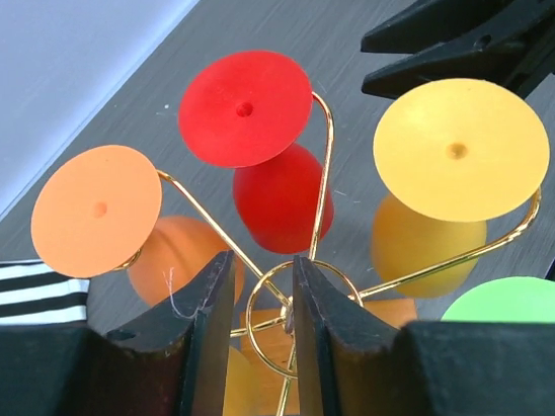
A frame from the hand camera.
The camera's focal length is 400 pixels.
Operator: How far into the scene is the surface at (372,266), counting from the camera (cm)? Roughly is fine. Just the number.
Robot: 51
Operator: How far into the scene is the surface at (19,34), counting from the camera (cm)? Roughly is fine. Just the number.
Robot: 55
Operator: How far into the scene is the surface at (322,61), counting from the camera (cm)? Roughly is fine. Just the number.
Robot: 65
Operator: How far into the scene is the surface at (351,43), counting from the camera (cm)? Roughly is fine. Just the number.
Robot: 66
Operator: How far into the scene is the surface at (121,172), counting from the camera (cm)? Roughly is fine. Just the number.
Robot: 22
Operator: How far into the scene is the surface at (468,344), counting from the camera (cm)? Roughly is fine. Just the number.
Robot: 4
